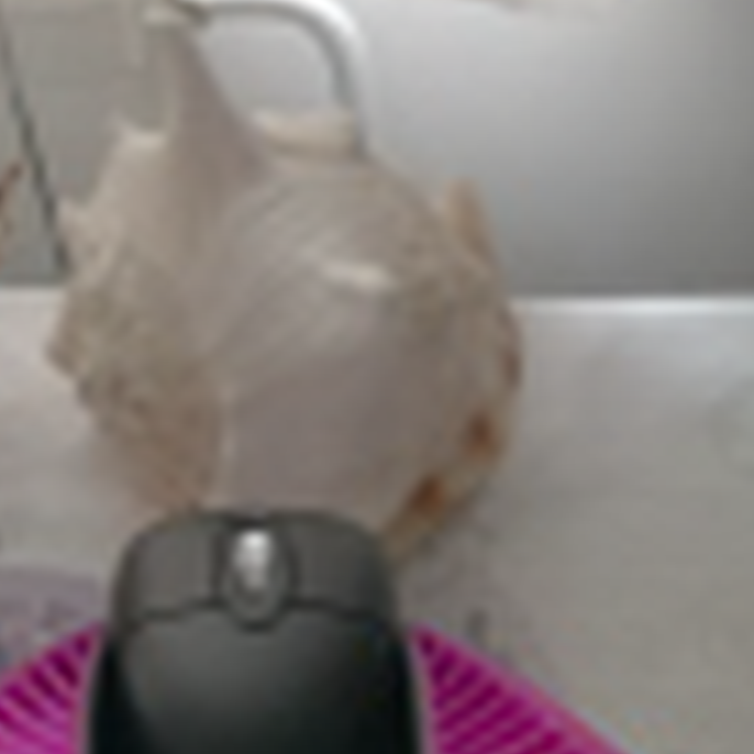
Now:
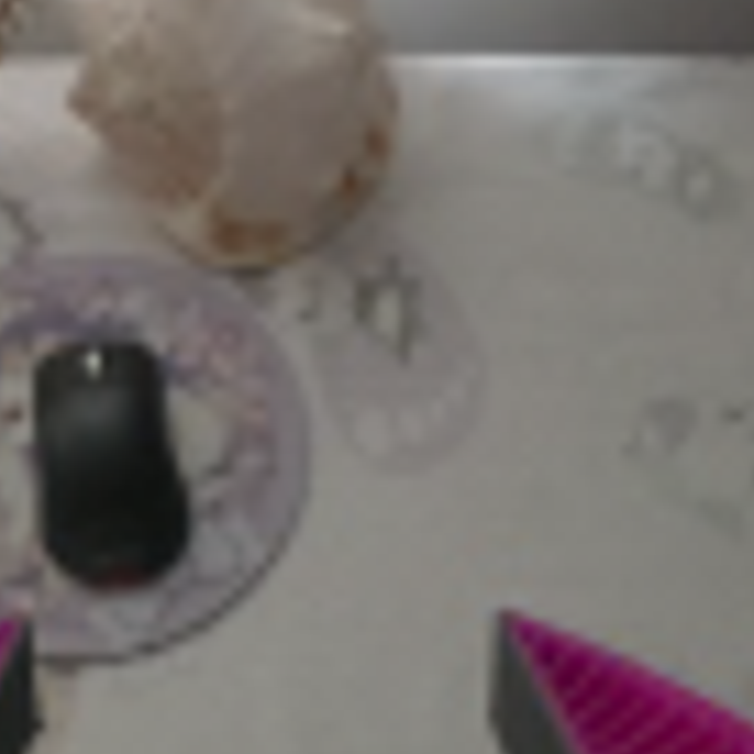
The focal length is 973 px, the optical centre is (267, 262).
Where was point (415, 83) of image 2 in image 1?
[552, 342]
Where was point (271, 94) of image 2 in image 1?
[278, 377]
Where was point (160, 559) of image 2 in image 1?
out of view
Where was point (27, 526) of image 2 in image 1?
out of view
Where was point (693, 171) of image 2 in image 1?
out of view
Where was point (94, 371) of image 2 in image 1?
out of view
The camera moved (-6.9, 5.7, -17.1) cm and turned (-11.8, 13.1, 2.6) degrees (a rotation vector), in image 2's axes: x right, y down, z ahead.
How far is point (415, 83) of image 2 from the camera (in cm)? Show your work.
Same point in image 1: (552, 342)
Lens distortion: too large to triangulate
Depth ≈ 63.9 cm
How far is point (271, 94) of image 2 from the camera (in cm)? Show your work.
Same point in image 1: (278, 377)
Lens distortion: small
Corrected for the turn = (278, 377) rotated by (11.8, -13.1, -2.6) degrees = (52, 180)
Parallax in x = 52 - 271 = -219 px
Pixels from centre = 52 - 267 = -215 px
Depth = (focal length · move right - pixels from centre · move ahead) / parallax = (973 · (-6.9) - (-215) · (-17.1)) / (-219) = (-6713.7 - 3676.5) / (-219) = -10390.2 / (-219) = 47.4 cm
